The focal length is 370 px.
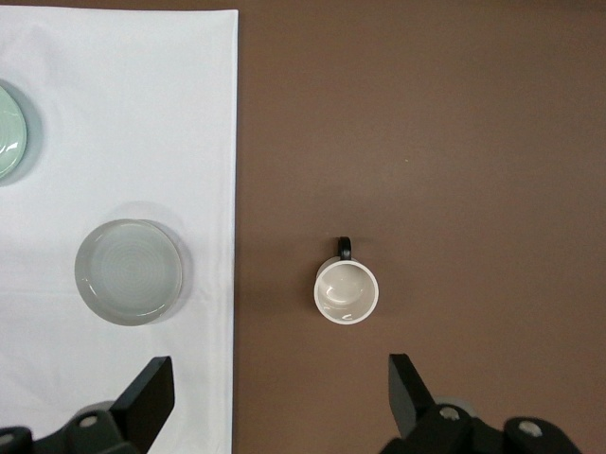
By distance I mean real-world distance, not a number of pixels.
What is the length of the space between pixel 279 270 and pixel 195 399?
10.92 inches

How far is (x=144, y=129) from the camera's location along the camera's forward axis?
612 mm

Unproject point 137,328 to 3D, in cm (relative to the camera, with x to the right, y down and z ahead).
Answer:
(-29.4, 17.6, 63.9)

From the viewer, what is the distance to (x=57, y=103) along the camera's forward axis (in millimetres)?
613

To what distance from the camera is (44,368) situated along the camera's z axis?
65.0 centimetres

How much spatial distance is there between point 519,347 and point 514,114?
391 millimetres

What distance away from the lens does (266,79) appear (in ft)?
1.970

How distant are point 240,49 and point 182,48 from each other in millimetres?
98

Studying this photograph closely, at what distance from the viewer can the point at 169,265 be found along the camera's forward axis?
62.2 centimetres

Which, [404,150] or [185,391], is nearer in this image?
[404,150]

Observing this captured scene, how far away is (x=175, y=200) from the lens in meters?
0.620

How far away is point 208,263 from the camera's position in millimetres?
626

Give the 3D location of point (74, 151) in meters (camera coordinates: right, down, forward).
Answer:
(-0.394, -0.131, 0.619)

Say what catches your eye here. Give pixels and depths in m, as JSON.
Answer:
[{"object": "white mug", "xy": [347, 290], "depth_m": 0.620}, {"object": "gray plate", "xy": [129, 270], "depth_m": 0.625}]

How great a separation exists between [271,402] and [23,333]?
0.459 metres

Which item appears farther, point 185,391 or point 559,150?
point 185,391

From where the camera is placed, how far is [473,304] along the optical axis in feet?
2.028
